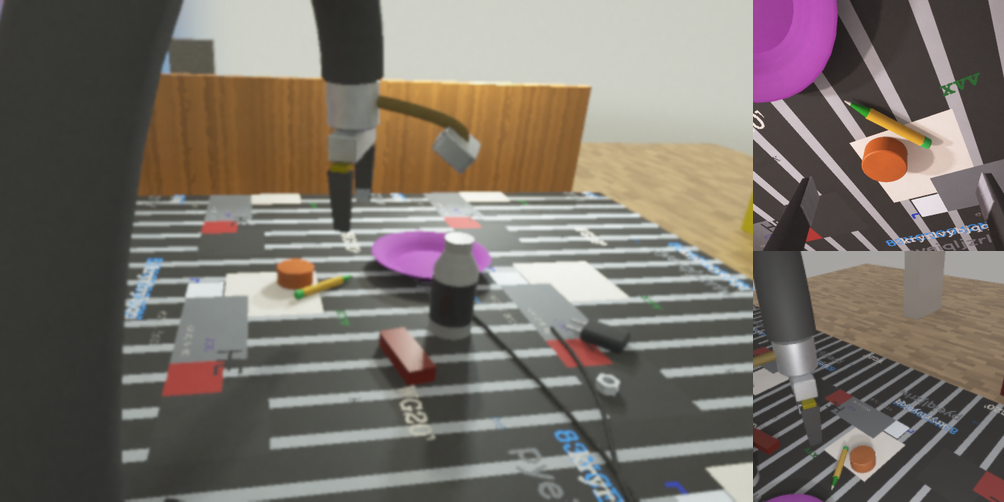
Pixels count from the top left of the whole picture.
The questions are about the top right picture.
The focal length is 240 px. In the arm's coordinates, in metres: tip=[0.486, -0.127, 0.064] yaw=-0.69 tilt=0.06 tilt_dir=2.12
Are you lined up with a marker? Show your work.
Marker: pixel (892, 126)
Spot straight below the gripper: (901, 89)
Offset right in the picture ≈ -0.009 m
Offset up in the picture ≈ -0.033 m
Picture right, in the arm's axes = (cos(yaw), sin(yaw)) = (cos(-0.69), sin(-0.69)) = (0.771, -0.637)
Picture up, in the arm's axes = (-sin(yaw), cos(yaw)) = (0.637, 0.771)
Move = offset right × picture right + offset up × picture up = -0.009 × (0.771, -0.637) + (-0.033) × (0.637, 0.771) = (-0.028, -0.020) m
Goal = tip + move = (0.486, -0.127) + (-0.028, -0.020) = (0.458, -0.147) m
Distance to move = √((-0.028)² + (-0.020)²) = 0.034 m
Lined up (within 0.02 m)? 0.034 ≥ 0.02, so no
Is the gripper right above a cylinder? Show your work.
Cylinder: pixel (885, 159)
Spot straight below the gripper: (901, 89)
Offset right in the picture ≈ -0.016 m
Offset up in the picture ≈ -0.067 m
Picture right, in the arm's axes = (cos(yaw), sin(yaw)) = (cos(-0.69), sin(-0.69)) = (0.771, -0.637)
Picture up, in the arm's axes = (-sin(yaw), cos(yaw)) = (0.637, 0.771)
Move = offset right × picture right + offset up × picture up = -0.016 × (0.771, -0.637) + (-0.067) × (0.637, 0.771) = (-0.055, -0.041) m
Goal = tip + move = (0.486, -0.127) + (-0.055, -0.041) = (0.431, -0.168) m
Distance to move = √((-0.055)² + (-0.041)²) = 0.069 m
Lined up (within 0.02 m)? 0.069 ≥ 0.02, so no
